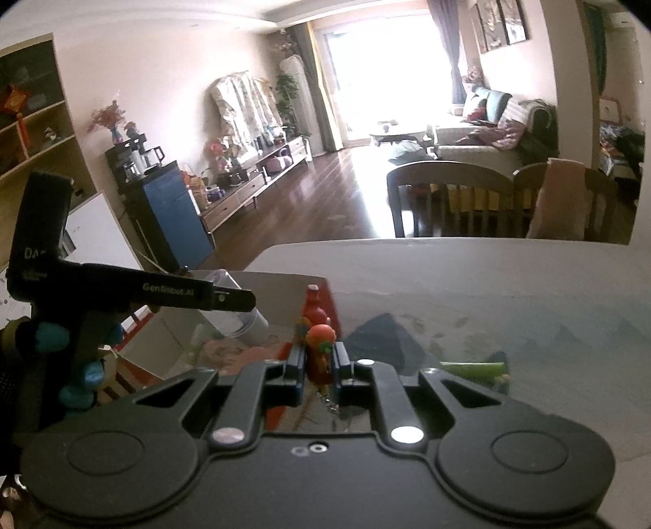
> Tell me how far into the scene point (184, 248) sits, measured from the camera. (Unit: centimeters) Number only.
227
> Distance from camera: which is greater, point (385, 116) or point (331, 229)?
point (385, 116)
> Which is farther out, point (568, 296) or point (130, 184)?
point (130, 184)
> Could you estimate how far point (135, 250) is from the camera? (Unit: centimeters) Number only.
208
